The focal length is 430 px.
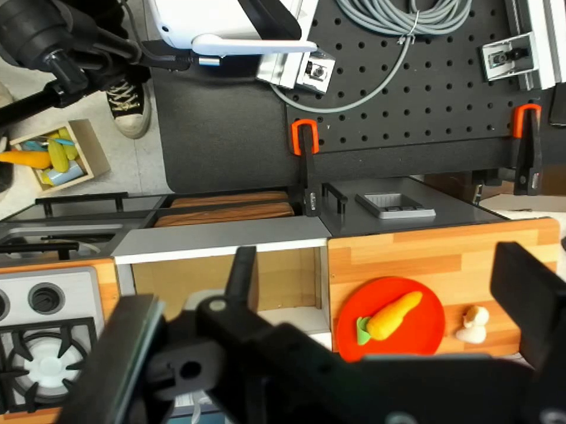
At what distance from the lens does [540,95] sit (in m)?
0.61

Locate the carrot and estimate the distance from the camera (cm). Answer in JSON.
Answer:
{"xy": [395, 316], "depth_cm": 71.7}

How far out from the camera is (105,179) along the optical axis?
1209 mm

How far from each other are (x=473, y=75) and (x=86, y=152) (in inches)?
35.04

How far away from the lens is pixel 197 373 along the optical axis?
0.12 m

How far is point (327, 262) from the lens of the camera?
2.311 feet

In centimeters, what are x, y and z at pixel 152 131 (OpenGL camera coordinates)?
(-35.1, 21.8, -119.2)

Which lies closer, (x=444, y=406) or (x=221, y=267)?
(x=444, y=406)

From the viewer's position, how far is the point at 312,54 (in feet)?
1.74

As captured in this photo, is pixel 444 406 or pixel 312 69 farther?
pixel 312 69

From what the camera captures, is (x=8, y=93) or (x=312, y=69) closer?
(x=312, y=69)

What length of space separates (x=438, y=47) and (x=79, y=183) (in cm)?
99.8

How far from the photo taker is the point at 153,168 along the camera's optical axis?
3.999ft

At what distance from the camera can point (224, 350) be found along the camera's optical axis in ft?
0.35

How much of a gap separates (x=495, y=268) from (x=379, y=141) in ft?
1.51

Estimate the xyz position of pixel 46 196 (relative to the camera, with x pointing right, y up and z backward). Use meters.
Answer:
(-0.602, 0.038, -1.137)

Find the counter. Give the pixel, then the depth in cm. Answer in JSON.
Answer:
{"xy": [456, 252], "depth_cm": 72.4}

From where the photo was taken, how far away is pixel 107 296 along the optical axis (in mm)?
714

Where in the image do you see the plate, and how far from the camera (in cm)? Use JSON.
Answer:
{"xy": [427, 335], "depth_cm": 74.1}
